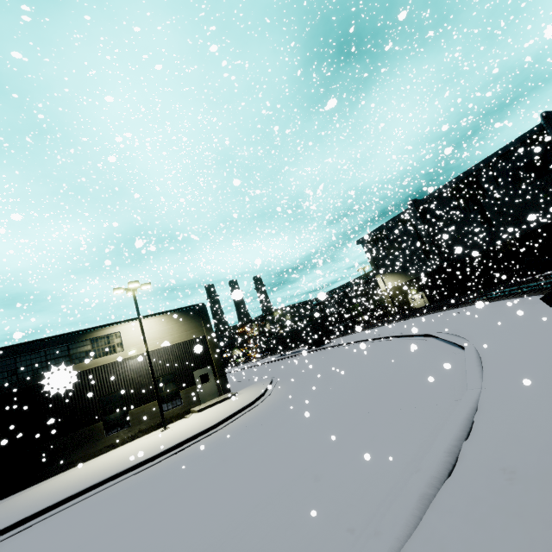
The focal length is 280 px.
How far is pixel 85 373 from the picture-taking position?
18328mm

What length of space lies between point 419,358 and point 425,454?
29.9 feet

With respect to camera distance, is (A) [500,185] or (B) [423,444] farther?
(A) [500,185]

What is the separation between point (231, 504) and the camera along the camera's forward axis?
6.21 meters

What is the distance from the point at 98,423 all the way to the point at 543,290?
3099 centimetres

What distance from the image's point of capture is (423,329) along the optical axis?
66.9 feet

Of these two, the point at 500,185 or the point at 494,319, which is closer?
the point at 494,319

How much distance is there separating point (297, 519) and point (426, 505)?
7.70 ft

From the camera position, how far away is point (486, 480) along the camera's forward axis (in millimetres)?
3928

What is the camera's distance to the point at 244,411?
49.8 feet

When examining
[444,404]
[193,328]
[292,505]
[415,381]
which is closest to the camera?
[292,505]

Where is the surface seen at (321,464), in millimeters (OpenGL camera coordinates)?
(1087, -4524, -6625)

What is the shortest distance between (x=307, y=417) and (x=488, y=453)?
694 centimetres

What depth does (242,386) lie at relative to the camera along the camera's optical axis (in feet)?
81.0

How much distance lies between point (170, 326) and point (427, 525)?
21.2 metres

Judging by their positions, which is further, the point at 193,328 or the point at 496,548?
the point at 193,328

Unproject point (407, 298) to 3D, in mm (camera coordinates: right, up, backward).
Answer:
(23054, -4006, -48375)

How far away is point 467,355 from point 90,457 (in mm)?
21339

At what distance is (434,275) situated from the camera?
43.6m

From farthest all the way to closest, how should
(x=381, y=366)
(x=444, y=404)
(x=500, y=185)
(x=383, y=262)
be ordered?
(x=383, y=262) → (x=500, y=185) → (x=381, y=366) → (x=444, y=404)

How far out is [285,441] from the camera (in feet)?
29.4

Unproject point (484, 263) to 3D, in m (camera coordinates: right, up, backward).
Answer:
(28.94, 1.74, -38.34)

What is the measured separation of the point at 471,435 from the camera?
16.8 feet
